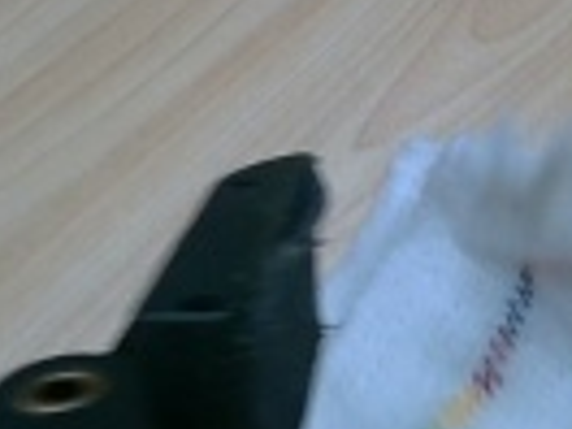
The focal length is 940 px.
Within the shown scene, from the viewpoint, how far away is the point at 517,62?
20.6cm

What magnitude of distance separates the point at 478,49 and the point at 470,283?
6.1 centimetres

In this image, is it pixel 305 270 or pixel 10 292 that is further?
pixel 10 292

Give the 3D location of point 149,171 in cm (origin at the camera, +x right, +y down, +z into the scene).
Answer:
(-2.8, -0.9, 20.7)

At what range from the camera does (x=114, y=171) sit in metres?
0.209

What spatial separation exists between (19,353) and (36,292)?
1.3 cm

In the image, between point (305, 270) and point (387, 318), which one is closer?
point (305, 270)

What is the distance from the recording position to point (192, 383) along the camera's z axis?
0.079 metres

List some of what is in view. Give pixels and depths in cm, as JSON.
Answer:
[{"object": "cloth", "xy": [548, 366], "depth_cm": 16.5}]

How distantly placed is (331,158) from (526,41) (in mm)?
53

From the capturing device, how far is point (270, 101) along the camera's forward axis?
0.212 m

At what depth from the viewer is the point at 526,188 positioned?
0.185m

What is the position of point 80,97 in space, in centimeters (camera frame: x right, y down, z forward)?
(-4.5, -2.6, 22.3)

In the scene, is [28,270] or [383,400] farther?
[28,270]

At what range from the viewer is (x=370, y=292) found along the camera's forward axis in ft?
0.594

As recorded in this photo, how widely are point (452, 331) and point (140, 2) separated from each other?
0.117m

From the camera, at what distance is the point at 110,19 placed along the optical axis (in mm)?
236

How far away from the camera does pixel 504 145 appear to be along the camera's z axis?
19.3cm
